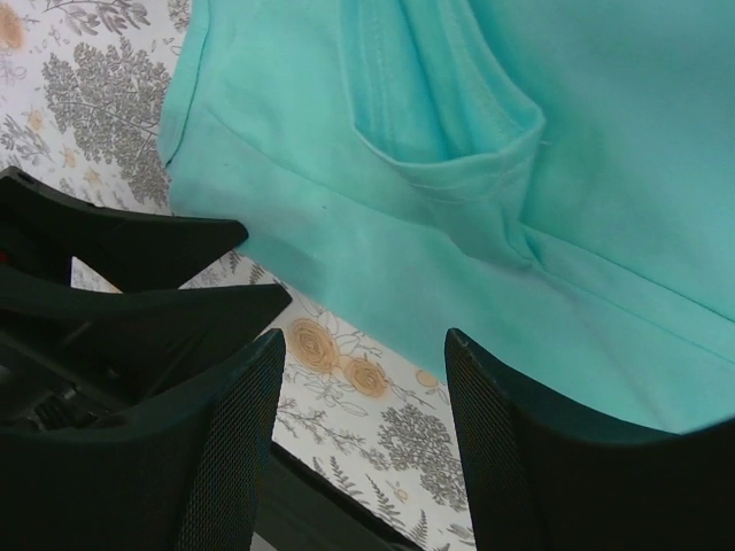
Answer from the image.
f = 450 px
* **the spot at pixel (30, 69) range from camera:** 33.7 centimetres
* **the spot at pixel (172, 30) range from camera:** 24.9 centimetres
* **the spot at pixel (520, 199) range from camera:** 15.9 centimetres
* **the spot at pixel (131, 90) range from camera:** 28.5 centimetres
